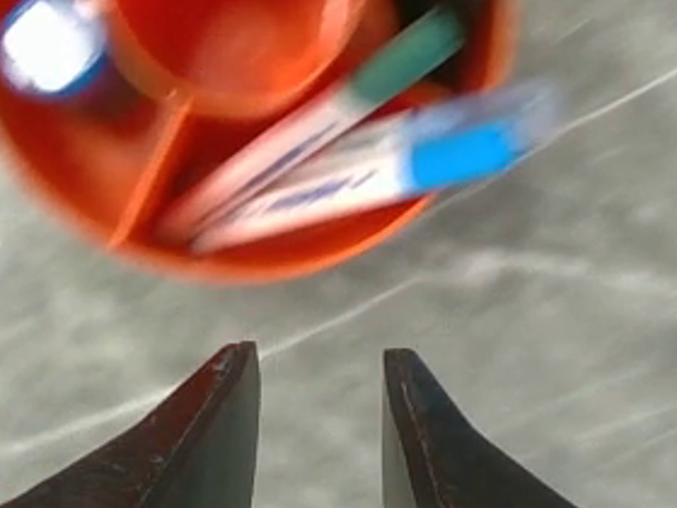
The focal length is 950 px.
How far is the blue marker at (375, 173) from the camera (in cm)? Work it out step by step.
Real size ≈ 2.1 cm
Opposite edges: (363, 129), (384, 203)
Apparent size = √((384 − 363)² + (203 − 129)²) = 77 px
Depth = focal length × real size ÷ apparent size = 950 × 2.1 ÷ 77 = 25.9 cm
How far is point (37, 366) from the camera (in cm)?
35.8
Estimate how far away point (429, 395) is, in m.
0.12
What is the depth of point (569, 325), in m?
0.36
